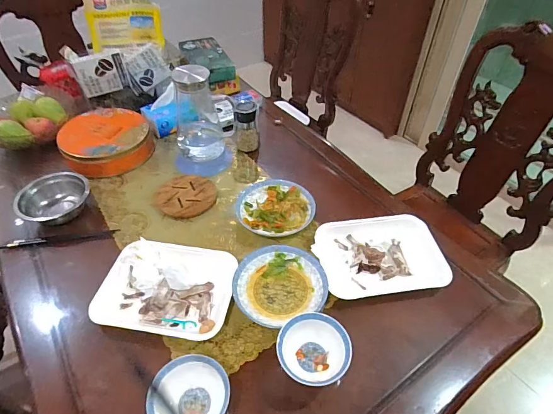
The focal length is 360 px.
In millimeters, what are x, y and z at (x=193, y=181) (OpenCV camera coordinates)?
(-215, -66, 938)

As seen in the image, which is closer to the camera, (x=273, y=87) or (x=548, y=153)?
(x=548, y=153)

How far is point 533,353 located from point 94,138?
185.9 centimetres

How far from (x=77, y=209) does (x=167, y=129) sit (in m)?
0.357

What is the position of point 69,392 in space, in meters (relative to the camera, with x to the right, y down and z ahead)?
(-0.332, 0.298, 0.585)

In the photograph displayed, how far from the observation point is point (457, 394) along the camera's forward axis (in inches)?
23.11

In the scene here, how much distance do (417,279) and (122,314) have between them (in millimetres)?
570

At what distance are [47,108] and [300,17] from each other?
1.114 meters

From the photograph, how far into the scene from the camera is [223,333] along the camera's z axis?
0.657 m

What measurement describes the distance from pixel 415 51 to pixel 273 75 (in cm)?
91.6

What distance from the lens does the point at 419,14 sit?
2.060 metres

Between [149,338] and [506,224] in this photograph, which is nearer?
[149,338]

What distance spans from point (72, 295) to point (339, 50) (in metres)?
1.340

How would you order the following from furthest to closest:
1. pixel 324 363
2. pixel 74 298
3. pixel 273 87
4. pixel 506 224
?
pixel 273 87
pixel 506 224
pixel 74 298
pixel 324 363

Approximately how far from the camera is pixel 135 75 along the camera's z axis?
1149 mm

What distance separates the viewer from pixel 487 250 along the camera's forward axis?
1297mm

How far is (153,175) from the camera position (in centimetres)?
97.4

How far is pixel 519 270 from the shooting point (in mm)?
1687

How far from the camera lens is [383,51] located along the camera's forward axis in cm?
228.3

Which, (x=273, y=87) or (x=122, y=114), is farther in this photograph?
(x=273, y=87)

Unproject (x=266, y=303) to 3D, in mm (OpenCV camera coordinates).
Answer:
(-18, 182, 685)

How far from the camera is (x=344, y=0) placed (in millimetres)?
1415

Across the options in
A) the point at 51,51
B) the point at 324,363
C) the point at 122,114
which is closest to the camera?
the point at 324,363
